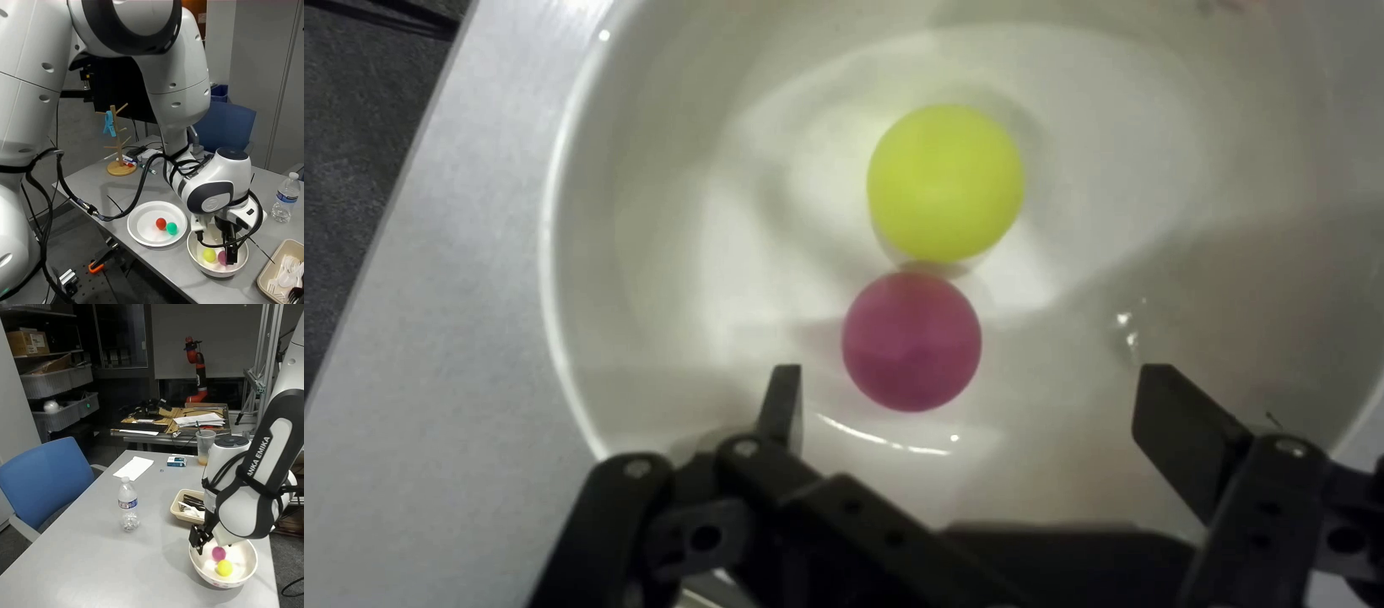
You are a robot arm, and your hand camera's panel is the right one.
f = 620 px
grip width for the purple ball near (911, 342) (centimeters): 4
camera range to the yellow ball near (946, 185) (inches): 6
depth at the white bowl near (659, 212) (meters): 0.15
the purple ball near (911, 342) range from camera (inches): 7
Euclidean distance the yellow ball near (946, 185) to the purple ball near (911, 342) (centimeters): 5
